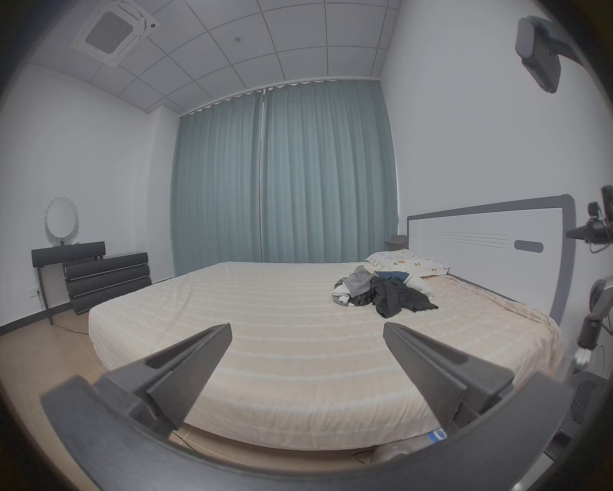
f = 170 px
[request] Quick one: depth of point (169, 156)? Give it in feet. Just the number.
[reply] 6.7
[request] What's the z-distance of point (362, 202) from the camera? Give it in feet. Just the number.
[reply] 6.2
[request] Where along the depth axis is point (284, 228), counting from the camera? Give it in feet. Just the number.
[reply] 6.6
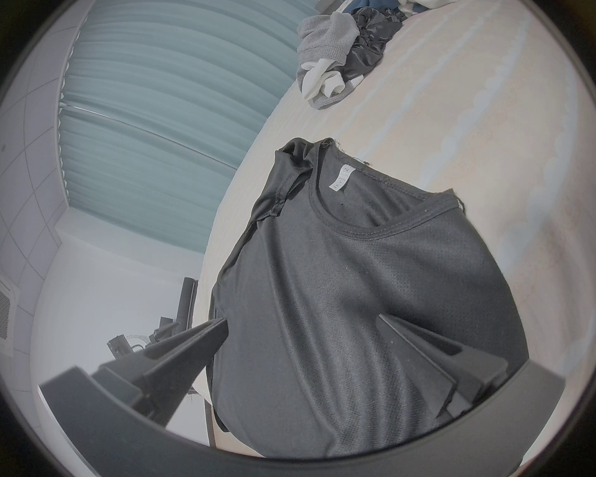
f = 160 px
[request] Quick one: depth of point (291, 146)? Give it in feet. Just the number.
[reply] 0.8
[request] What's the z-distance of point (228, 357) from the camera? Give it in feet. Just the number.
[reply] 0.9
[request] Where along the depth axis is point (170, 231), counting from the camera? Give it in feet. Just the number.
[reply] 6.6
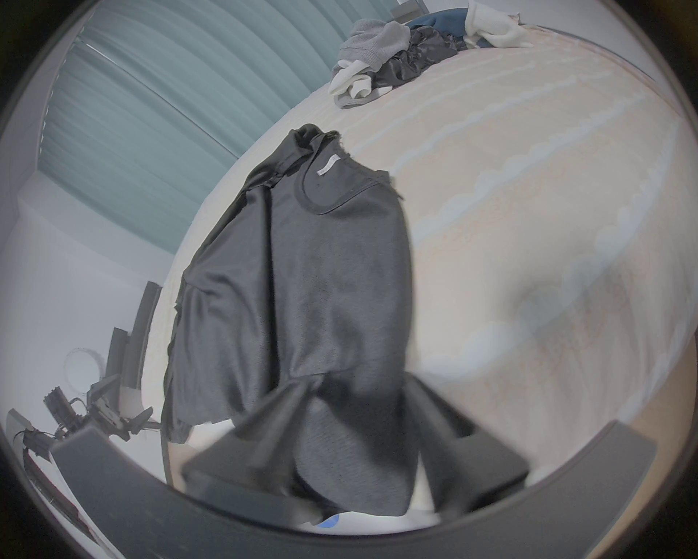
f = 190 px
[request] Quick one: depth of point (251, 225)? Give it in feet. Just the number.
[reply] 0.8
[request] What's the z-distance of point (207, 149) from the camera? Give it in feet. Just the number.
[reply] 3.7
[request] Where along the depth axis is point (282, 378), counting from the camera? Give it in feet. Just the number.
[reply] 0.4
